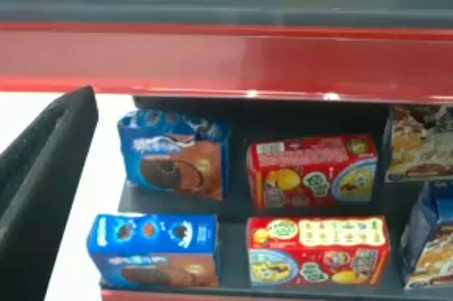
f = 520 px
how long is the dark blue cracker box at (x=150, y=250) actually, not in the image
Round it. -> about 13 centimetres
